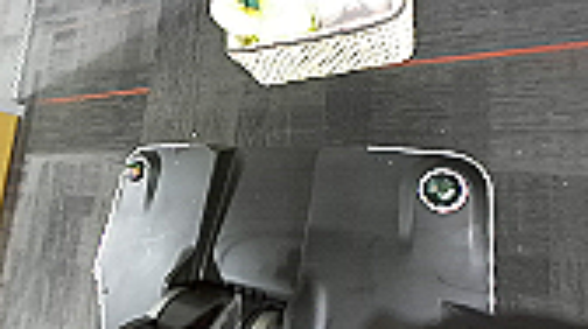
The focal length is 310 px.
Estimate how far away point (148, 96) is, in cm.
102.7
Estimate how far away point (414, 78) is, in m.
0.69
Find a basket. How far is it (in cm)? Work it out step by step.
Location: (376, 43)
Endpoints: (247, 68), (410, 29)
Span in pixels = sqrt((410 - 247)**2 + (68 - 29)**2) = 168 px
Physical span ~ 37.1 cm
Depth = focal length * physical span / span in pixels = 310 * 37.1 / 168 = 68.5 cm
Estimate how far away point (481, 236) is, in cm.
35.2
